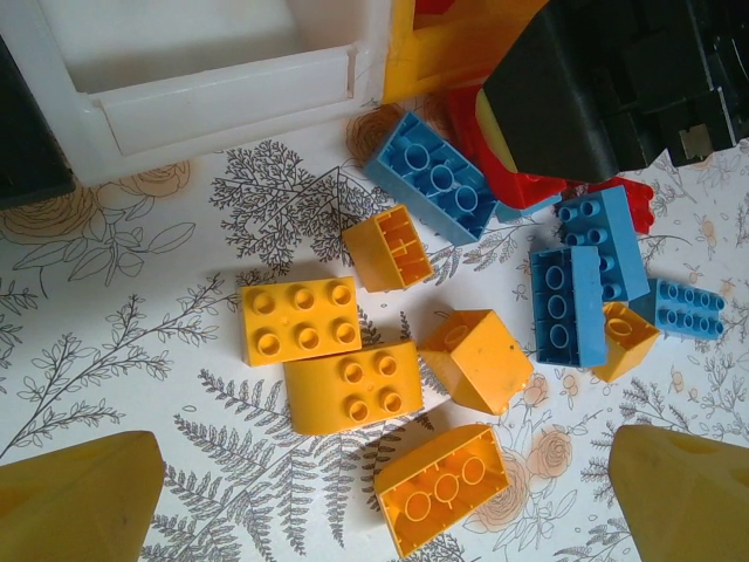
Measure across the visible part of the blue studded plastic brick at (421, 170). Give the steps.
Actual span: about 6.3 cm
Edge pixels: (386, 141), (486, 224)
Span in the image = sqrt((486 - 386)^2 + (224 - 141)^2) = 130 px
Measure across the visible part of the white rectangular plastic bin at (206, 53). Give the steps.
Actual span: about 12.0 cm
Edge pixels: (32, 92), (380, 92)
Span in the image = 380 - 32 = 348 px
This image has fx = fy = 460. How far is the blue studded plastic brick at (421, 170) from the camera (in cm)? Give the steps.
Depth = focal length * actual span / span in the image = 460 * 6.3 / 130 = 22.3 cm
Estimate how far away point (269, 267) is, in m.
0.203
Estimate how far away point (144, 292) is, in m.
0.181
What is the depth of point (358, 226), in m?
0.193
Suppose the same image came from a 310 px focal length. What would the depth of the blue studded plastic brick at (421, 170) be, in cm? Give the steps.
Depth = focal length * actual span / span in the image = 310 * 6.3 / 130 = 15.0 cm
